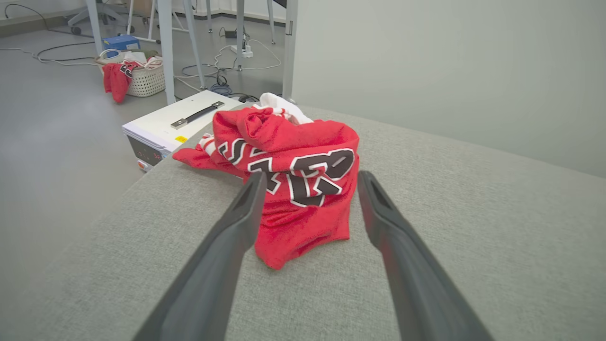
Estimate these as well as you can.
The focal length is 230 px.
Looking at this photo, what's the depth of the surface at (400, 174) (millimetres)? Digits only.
296
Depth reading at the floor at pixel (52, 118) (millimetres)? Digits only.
998
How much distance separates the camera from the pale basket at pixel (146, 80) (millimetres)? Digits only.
1068
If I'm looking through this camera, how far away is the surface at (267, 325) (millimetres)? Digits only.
167
